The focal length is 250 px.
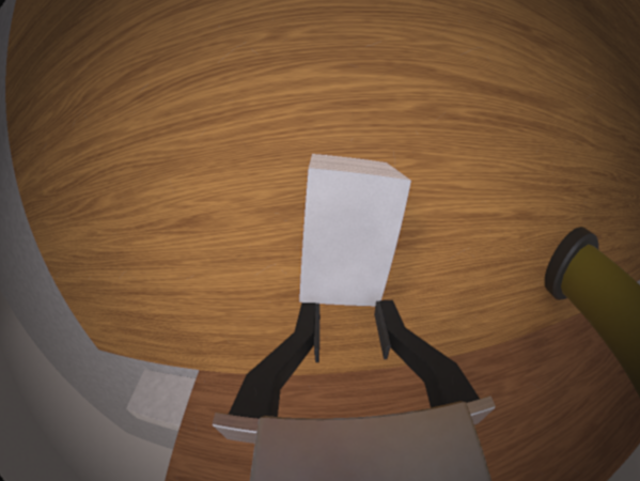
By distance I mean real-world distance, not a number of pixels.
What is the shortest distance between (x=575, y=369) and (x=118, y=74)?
3.476 feet

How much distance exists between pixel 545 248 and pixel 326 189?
238mm

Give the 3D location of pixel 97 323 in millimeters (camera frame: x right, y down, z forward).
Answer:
(-308, 113, 236)

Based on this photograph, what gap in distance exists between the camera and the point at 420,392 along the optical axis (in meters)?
0.493

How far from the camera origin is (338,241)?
0.405 ft

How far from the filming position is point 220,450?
38.9 cm

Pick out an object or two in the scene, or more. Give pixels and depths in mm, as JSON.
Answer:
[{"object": "block", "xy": [349, 229], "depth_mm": 120}]

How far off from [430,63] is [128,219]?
253 millimetres

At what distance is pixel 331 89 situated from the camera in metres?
0.131

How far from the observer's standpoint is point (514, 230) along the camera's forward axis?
0.565 ft

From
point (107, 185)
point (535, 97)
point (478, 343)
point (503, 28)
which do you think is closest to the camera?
point (503, 28)

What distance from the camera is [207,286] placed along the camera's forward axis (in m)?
0.198

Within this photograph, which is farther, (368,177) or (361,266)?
(361,266)

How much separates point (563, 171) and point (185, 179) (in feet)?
1.038

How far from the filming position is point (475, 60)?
0.114 meters

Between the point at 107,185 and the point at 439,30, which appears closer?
the point at 439,30

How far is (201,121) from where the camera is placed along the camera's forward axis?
0.138 metres

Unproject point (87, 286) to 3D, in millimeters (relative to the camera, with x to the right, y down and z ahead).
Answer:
(-282, 55, 206)
